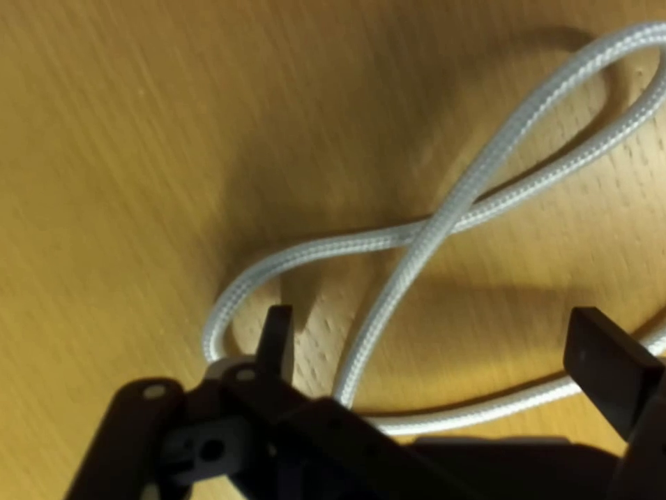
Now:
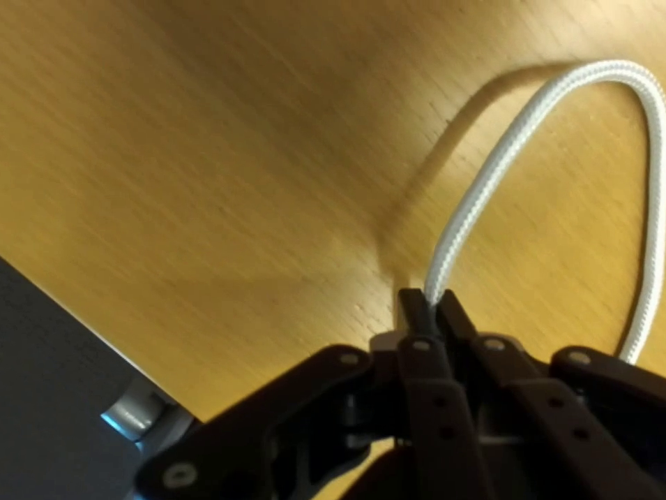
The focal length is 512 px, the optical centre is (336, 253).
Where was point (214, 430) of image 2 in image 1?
on the gripper
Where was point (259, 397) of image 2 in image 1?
on the gripper
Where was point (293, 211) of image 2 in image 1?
out of view
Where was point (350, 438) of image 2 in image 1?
on the gripper
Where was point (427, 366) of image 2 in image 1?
on the gripper
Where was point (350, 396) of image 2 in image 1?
on the gripper
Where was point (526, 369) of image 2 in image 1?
on the gripper
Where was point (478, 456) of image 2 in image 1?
on the gripper
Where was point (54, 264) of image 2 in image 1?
out of view
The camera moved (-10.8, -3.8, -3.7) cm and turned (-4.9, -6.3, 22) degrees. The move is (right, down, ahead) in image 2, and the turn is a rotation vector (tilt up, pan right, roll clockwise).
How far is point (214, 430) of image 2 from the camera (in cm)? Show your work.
Match in image 1: it moves with the camera, so can't triangulate
Depth: about 9.5 cm
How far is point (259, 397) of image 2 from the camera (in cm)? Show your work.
Match in image 1: it moves with the camera, so can't triangulate
Depth: about 10.5 cm
